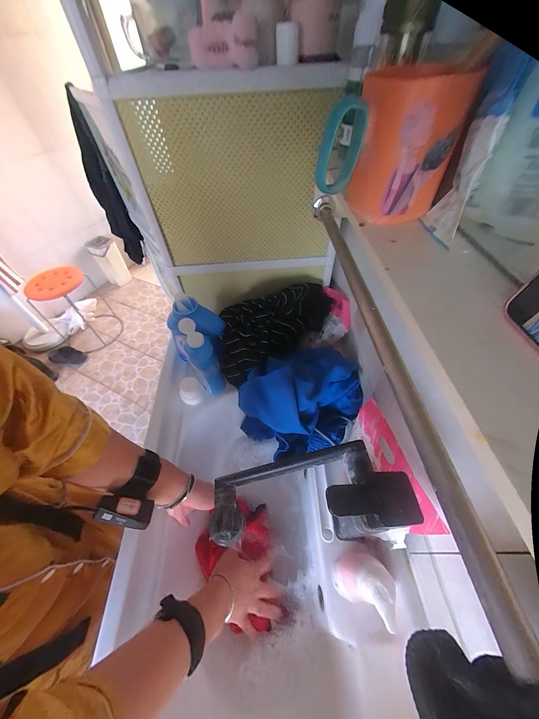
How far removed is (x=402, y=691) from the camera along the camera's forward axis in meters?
0.338

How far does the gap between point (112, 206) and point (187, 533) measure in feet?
2.892

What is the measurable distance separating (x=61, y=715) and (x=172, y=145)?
2.195 feet

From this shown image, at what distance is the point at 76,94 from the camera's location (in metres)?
0.563

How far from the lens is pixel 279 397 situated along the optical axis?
0.481 m

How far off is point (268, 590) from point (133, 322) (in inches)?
77.63

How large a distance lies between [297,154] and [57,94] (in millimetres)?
2152

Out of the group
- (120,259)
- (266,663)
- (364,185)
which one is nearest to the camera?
(364,185)

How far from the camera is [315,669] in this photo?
1.301ft

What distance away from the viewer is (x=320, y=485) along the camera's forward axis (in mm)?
499

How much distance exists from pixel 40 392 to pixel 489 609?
16.58 inches

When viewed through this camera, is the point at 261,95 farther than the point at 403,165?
Yes

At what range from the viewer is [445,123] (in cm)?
20.0

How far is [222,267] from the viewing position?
59.4cm

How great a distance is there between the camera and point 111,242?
6.742 feet

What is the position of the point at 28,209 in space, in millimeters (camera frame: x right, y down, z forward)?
(-1649, -1026, 1734)

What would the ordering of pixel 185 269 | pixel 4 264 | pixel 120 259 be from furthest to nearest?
pixel 120 259
pixel 4 264
pixel 185 269

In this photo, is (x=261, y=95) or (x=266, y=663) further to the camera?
(x=266, y=663)

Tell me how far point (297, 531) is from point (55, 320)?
221.9 centimetres

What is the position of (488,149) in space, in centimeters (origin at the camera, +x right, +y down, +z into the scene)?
(14.6, -14.0, 16.8)

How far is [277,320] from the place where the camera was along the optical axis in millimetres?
572

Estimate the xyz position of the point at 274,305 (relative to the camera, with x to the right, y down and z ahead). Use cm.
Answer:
(1.0, -11.8, 55.2)

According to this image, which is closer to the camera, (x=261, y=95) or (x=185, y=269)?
(x=261, y=95)
